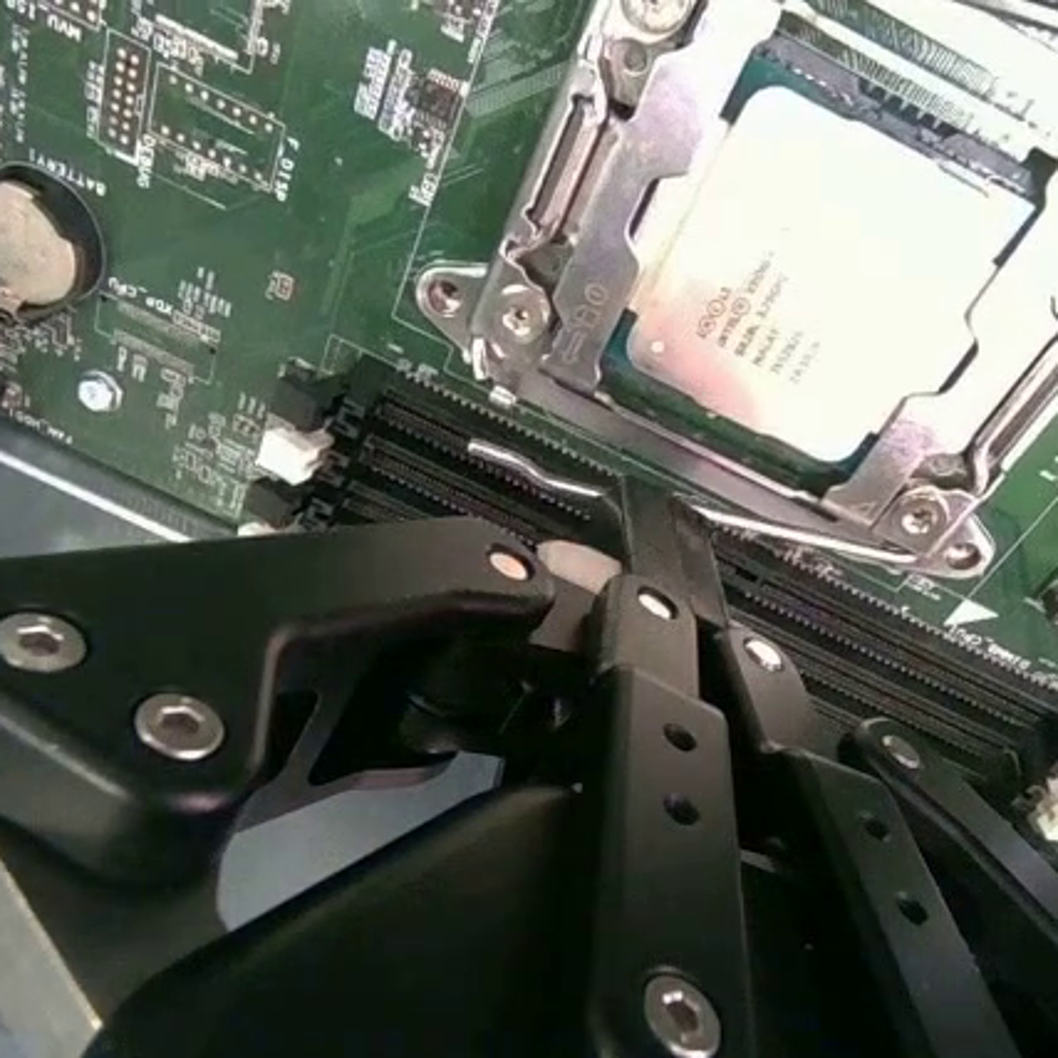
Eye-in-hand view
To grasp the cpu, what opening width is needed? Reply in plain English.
It measures about 4.5 cm.
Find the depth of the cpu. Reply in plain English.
Approximately 13.4 cm.
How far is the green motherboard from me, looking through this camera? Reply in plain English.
That's 14.9 cm.
